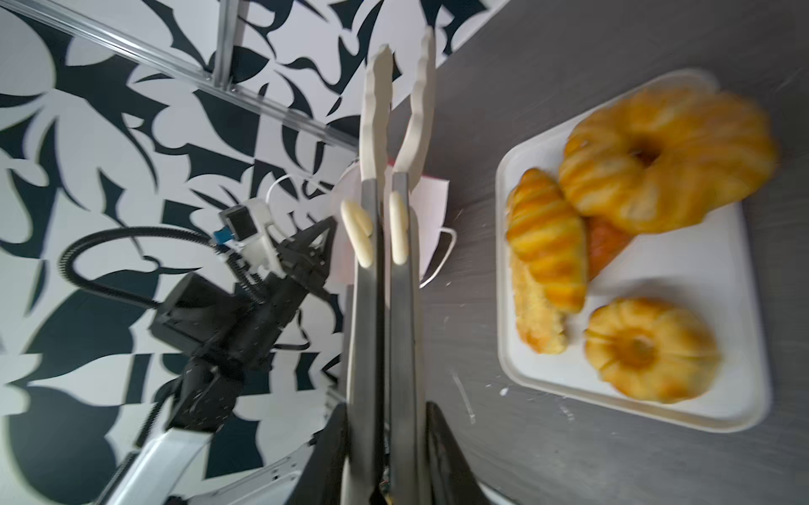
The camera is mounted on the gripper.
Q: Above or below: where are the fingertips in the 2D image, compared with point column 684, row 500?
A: above
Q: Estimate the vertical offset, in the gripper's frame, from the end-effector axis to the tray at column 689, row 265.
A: down by 3 cm
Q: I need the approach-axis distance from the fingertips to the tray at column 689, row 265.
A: approx. 16 cm
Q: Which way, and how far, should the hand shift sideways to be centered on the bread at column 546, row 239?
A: right by 16 cm
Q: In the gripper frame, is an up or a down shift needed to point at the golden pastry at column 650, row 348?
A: down
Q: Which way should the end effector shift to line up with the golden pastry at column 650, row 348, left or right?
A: right
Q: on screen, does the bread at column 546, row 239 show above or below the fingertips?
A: above
